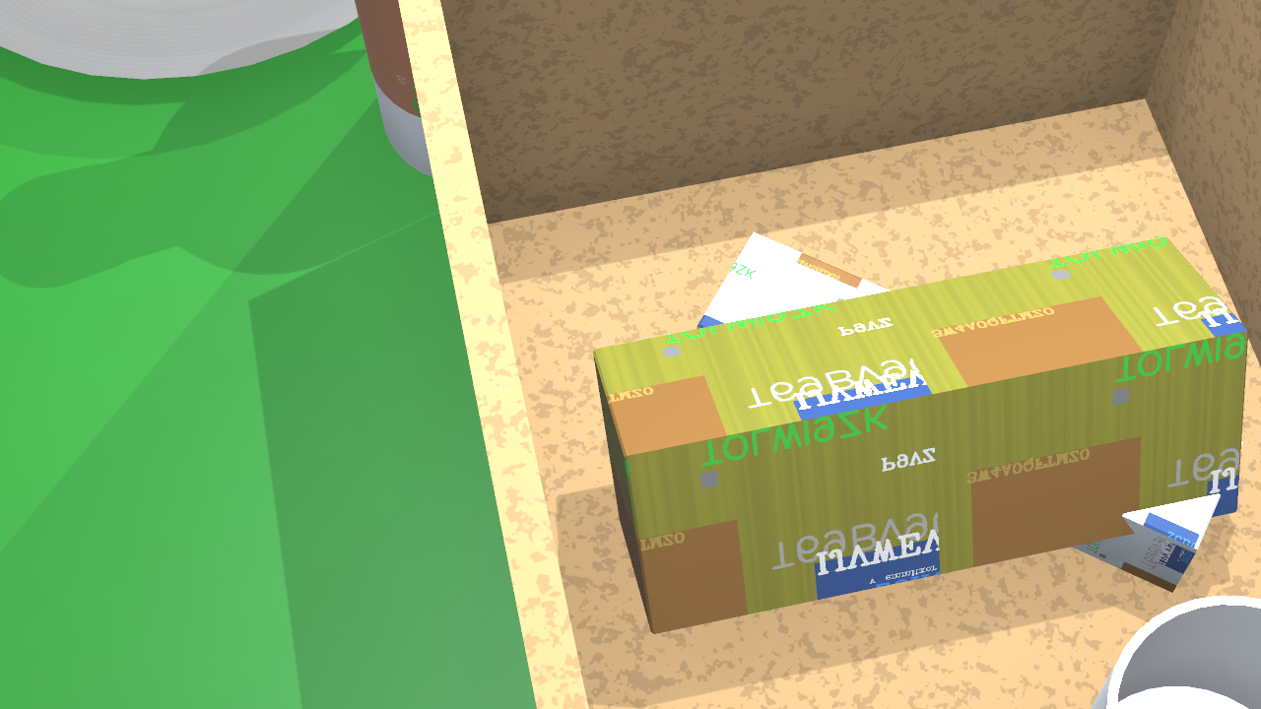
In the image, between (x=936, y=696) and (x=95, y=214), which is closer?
(x=936, y=696)

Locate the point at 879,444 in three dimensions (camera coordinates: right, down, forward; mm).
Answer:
(79, 29, 609)

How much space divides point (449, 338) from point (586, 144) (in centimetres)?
9.1

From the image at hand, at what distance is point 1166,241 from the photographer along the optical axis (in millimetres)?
661

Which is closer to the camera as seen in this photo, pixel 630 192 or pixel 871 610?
pixel 871 610

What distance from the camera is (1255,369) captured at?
711 mm

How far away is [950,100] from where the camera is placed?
0.746 m

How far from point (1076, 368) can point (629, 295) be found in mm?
193

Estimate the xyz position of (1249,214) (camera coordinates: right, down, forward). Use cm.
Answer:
(22.5, -5.1, 69.4)

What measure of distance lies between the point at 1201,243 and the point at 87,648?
44.2 centimetres

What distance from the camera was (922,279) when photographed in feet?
2.409

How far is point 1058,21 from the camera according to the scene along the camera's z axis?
71.6 centimetres

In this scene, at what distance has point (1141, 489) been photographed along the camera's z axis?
63.7cm

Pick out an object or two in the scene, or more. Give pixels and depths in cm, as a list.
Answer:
- box (919, 429): 60.8 cm

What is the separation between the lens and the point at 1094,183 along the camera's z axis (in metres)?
0.754

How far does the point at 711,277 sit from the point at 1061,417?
17.0 cm

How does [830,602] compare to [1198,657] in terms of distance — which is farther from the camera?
[830,602]

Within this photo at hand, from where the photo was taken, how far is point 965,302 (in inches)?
25.36
